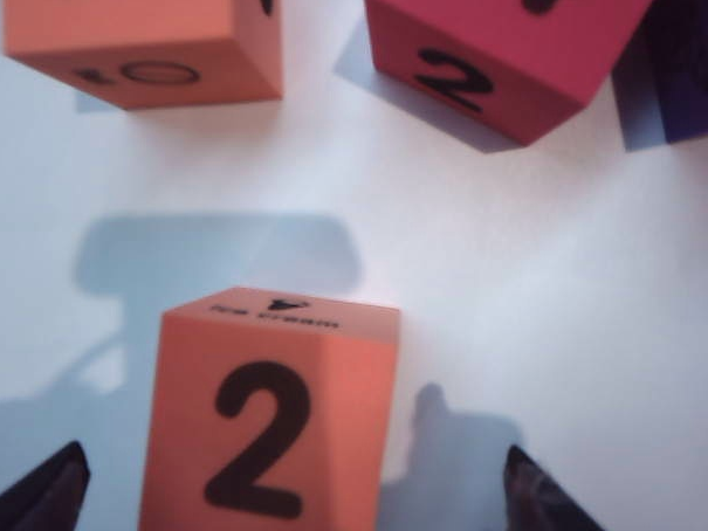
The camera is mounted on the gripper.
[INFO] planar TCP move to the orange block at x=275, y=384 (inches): 0.2 left and 0.1 up
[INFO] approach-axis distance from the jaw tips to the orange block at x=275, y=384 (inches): 0.7
